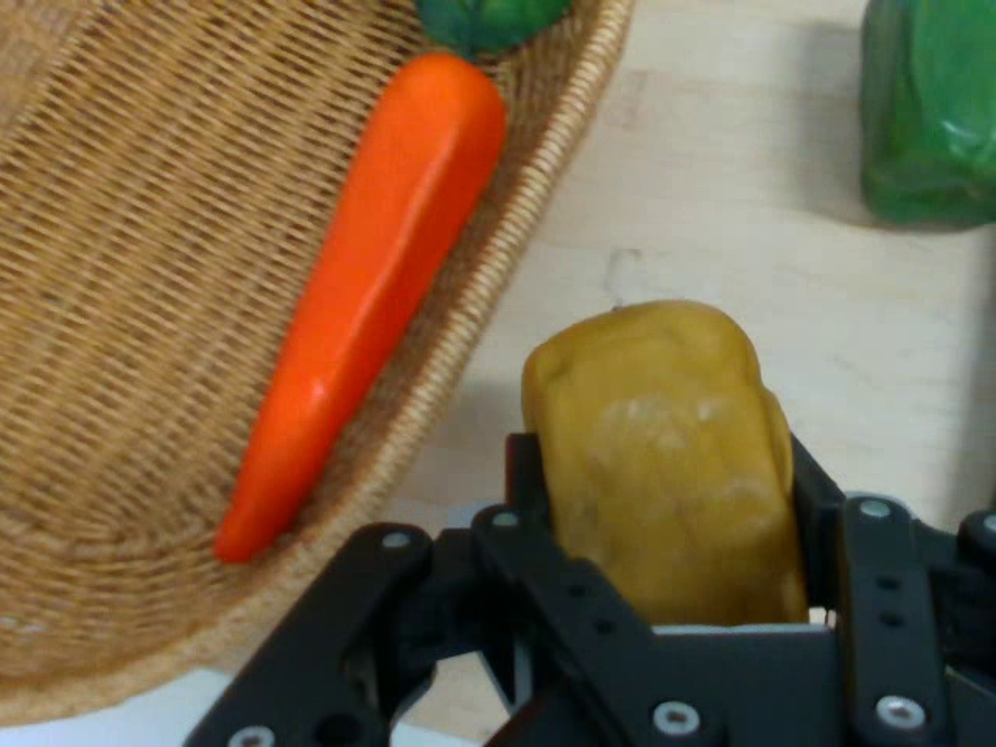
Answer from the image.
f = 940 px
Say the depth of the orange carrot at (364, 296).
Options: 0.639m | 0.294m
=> 0.294m
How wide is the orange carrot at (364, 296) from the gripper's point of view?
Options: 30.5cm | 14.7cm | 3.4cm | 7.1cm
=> 3.4cm
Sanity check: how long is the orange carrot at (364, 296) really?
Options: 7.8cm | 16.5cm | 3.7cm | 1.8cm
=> 16.5cm
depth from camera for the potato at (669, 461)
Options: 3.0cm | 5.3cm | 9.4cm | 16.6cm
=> 16.6cm
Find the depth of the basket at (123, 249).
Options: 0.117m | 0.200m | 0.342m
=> 0.342m
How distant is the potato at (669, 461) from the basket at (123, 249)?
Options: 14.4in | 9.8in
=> 9.8in
